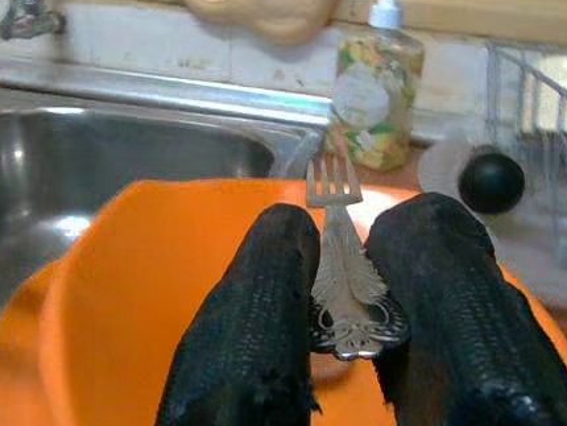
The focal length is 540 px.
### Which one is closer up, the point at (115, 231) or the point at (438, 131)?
the point at (115, 231)

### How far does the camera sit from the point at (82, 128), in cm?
61.4 cm

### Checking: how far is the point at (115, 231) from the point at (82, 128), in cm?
41.3 cm

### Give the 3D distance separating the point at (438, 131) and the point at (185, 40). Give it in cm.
32.4 cm

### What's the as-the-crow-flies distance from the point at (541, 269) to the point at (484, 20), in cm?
33.1 cm

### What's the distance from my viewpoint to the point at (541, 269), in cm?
33.9 cm

